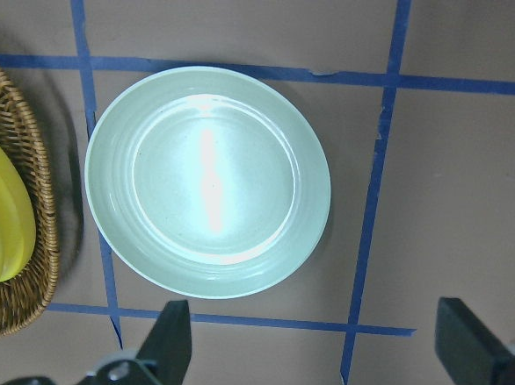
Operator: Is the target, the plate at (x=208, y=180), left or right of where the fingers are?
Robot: Left
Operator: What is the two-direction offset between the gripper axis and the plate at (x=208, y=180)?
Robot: 78 millimeters left / 24 millimeters up
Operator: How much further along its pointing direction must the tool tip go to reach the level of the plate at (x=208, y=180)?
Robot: 194 millimeters
